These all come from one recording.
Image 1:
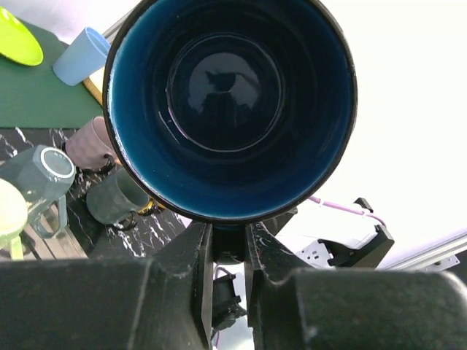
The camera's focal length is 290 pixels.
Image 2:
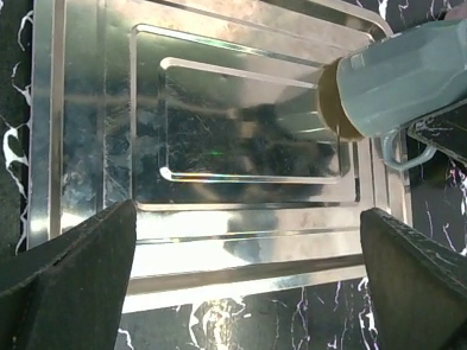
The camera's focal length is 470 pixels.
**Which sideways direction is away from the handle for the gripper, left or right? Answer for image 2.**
left

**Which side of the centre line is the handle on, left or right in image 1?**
left

